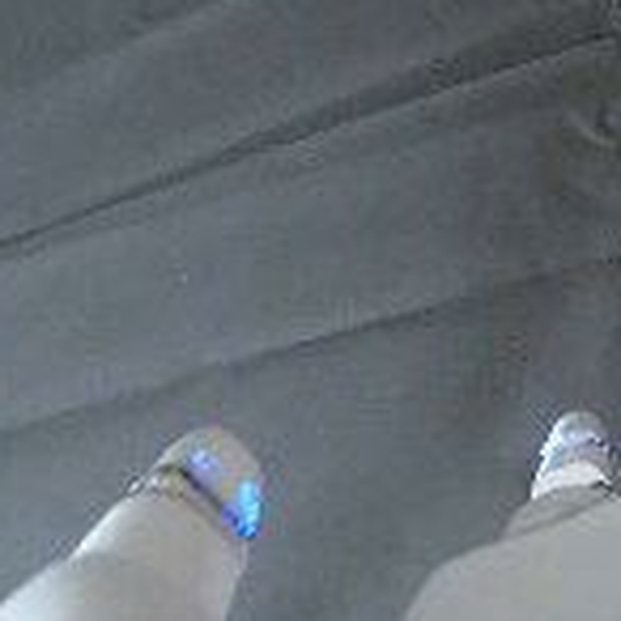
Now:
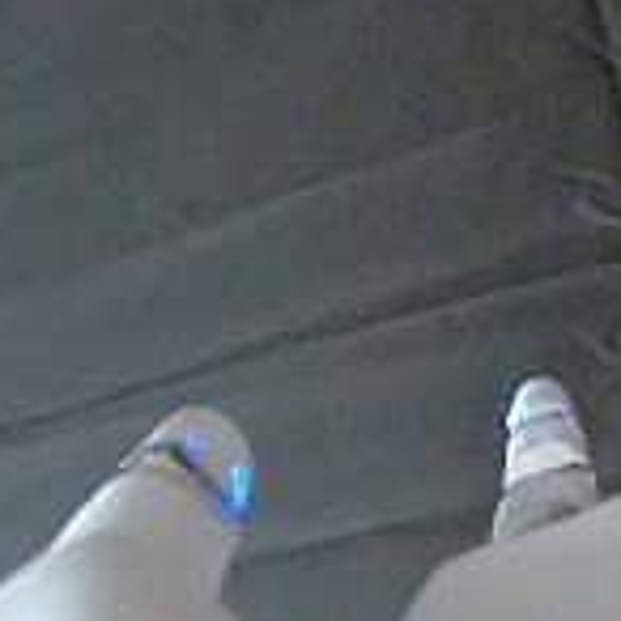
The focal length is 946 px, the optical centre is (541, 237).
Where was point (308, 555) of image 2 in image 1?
[311, 350]
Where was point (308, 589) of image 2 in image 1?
[315, 384]
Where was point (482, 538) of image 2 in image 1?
[484, 323]
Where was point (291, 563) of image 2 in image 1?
[296, 359]
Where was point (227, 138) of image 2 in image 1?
out of view
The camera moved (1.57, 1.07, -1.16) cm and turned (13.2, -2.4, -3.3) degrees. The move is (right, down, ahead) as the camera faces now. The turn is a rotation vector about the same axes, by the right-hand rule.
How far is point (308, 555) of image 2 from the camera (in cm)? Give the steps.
Same point in image 1: (311, 350)
Lens distortion: small, but non-square pixels can throw off triangulation
Depth by eye: about 51.6 cm
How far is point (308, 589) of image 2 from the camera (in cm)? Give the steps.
Same point in image 1: (315, 384)
Lens distortion: small, but non-square pixels can throw off triangulation
Depth by eye: about 51.0 cm
